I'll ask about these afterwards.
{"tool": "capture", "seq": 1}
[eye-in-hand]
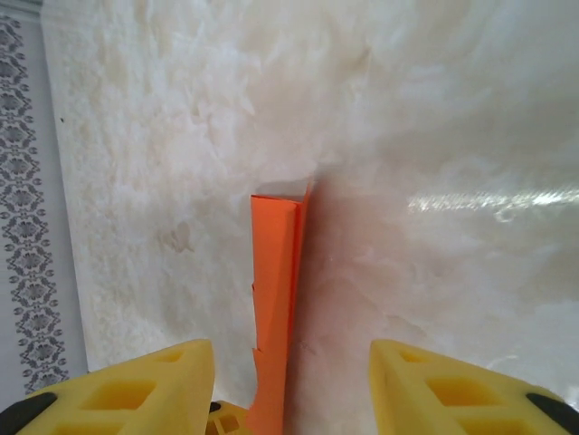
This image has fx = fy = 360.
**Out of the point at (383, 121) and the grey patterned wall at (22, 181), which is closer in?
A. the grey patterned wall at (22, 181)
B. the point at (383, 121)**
B

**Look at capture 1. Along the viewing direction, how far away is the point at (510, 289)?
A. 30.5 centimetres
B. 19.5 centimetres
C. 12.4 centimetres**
C

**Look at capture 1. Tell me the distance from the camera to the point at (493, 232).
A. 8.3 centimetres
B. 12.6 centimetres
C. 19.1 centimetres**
B

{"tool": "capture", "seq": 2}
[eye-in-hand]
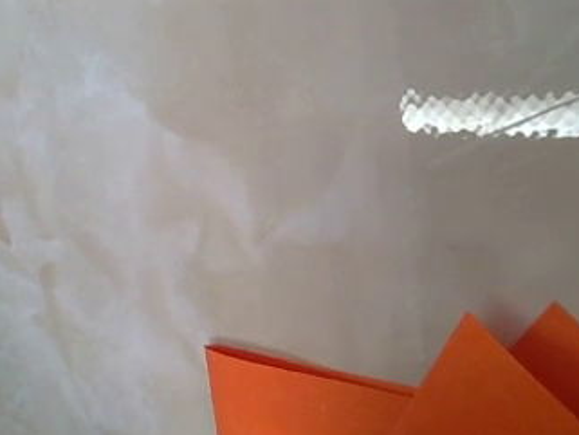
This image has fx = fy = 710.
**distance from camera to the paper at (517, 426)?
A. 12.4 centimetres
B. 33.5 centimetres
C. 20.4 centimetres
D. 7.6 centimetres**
D

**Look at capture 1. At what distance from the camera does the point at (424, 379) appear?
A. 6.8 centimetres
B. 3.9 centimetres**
A

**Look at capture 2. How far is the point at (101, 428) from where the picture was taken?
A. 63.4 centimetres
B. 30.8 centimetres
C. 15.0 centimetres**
C

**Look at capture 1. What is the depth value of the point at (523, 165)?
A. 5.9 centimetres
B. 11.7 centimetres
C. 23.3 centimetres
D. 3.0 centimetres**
B

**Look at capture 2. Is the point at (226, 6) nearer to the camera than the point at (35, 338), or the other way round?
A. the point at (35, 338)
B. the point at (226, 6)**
B

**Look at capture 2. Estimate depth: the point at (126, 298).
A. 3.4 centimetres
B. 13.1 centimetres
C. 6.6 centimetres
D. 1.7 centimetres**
B

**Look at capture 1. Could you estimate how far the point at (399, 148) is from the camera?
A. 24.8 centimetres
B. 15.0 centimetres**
B

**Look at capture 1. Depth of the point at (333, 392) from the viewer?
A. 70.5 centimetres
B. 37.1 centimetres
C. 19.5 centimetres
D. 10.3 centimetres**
C

